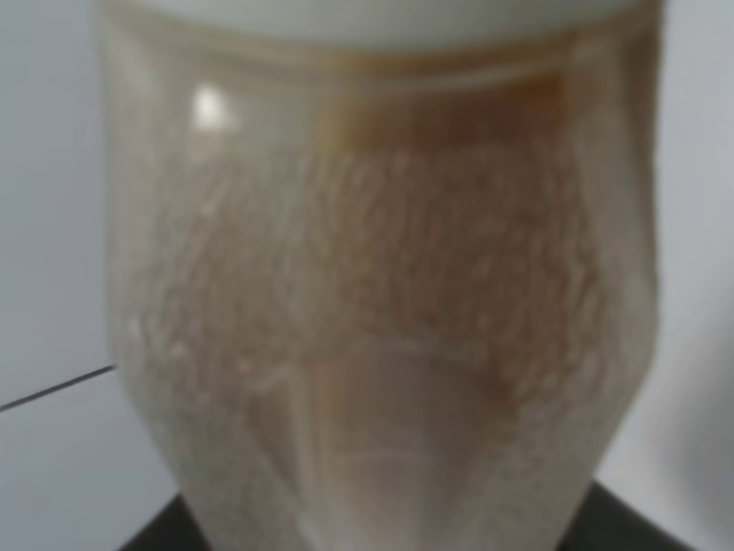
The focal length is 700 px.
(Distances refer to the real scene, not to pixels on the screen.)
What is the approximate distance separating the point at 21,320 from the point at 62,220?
7.2 centimetres

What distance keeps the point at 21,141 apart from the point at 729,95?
0.387 metres

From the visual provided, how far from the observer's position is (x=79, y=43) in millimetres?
415

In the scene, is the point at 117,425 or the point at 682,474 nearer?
the point at 682,474

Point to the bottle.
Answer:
(379,323)

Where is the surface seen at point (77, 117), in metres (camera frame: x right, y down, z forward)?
(-0.174, -0.093, 0.425)

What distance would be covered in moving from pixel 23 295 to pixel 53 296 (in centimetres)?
1.8

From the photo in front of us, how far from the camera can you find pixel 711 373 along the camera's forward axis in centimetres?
22.3

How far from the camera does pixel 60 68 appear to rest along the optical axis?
0.415 m

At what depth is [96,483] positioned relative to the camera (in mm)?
500

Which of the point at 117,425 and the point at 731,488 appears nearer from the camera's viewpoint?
the point at 731,488

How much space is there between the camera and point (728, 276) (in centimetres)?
20.1

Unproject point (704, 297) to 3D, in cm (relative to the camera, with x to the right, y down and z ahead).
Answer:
(10.3, 0.8, 21.4)

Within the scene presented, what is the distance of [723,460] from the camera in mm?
232

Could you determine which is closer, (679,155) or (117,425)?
(679,155)

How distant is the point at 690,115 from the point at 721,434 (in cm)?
10.5

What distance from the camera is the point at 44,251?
444 millimetres

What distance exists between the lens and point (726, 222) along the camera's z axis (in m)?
0.194
